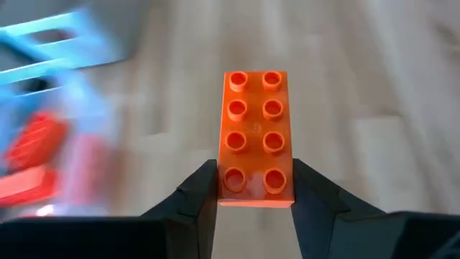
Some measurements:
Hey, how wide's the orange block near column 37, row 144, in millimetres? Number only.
42
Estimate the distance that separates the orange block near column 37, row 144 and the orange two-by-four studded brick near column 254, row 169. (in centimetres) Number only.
26.9
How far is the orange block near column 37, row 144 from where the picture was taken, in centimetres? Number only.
25.0
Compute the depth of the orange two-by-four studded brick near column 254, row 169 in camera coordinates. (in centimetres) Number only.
9.5
